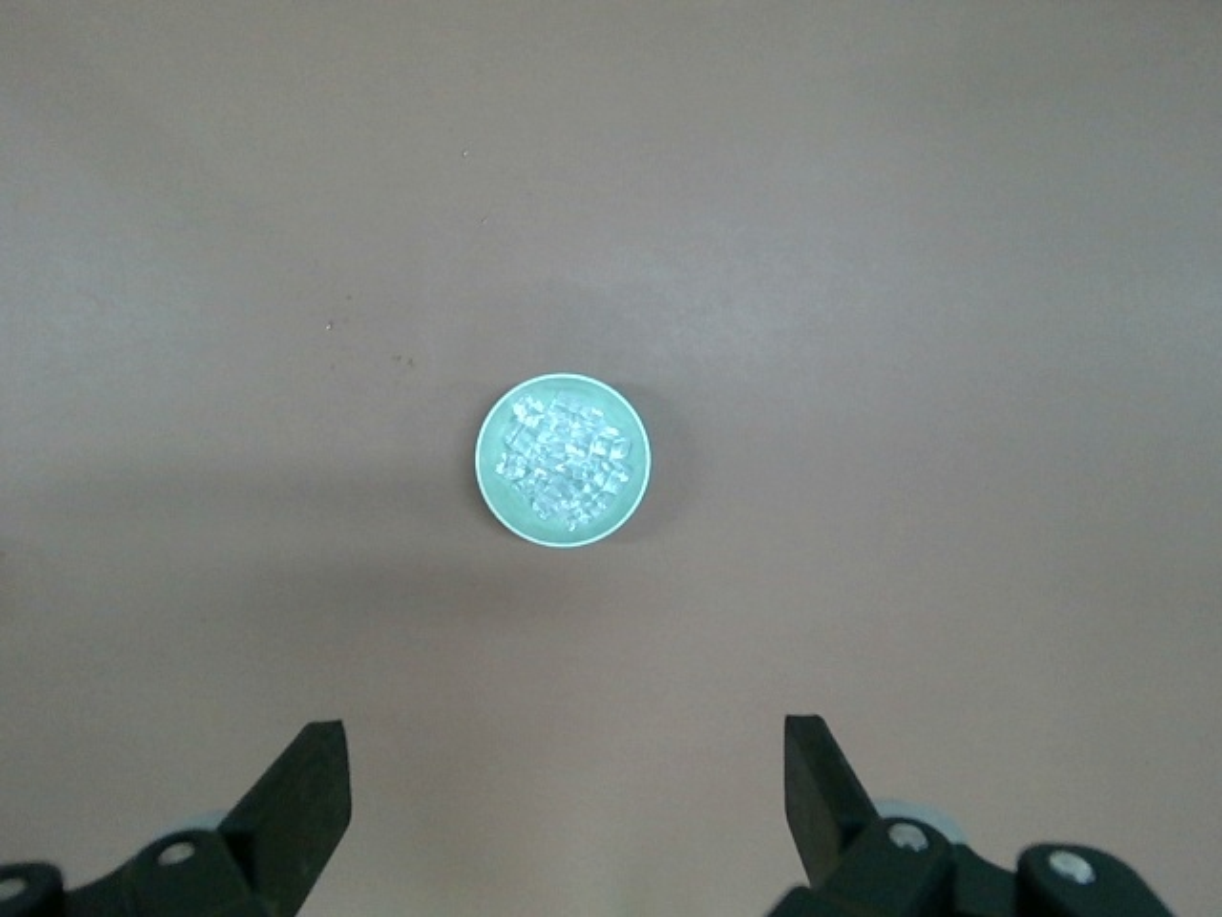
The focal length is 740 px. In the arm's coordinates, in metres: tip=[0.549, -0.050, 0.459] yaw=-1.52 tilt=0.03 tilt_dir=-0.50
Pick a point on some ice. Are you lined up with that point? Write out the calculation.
Ice: pixel (560, 457)
Where the gripper would land: (589, 484)
Gap right in the picture ≈ -0.023 m
Gap up in the picture ≈ 0.022 m
Picture right, in the arm's axes = (cos(yaw), sin(yaw)) = (cos(-1.52), sin(-1.52)) = (0.051, -0.999)
Picture up, in the arm's axes = (-sin(yaw), cos(yaw)) = (0.999, 0.051)
Move = gap right × picture right + gap up × picture up = -0.023 × (0.051, -0.999) + 0.022 × (0.999, 0.051) = (0.021, 0.024) m
Goal = tip + move = (0.549, -0.050) + (0.021, 0.024) = (0.570, -0.026) m
Distance to move = √(0.021² + 0.024²) = 0.032 m
Lined up (within 0.02 m)? 0.032 ≥ 0.02, so no
